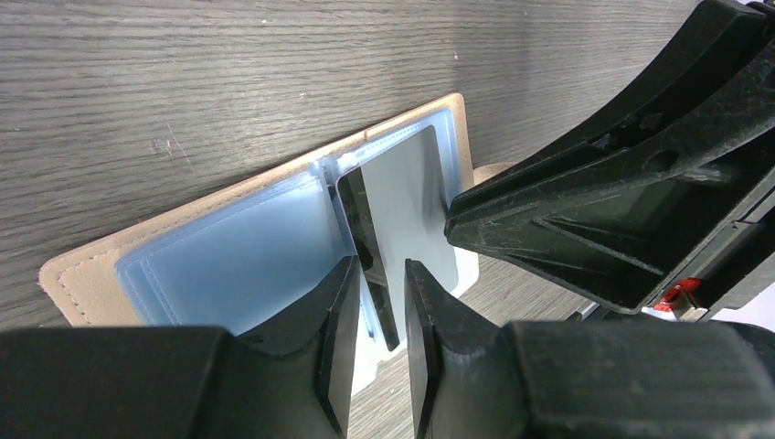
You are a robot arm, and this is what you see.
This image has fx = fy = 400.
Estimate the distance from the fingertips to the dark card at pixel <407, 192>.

3.5cm.

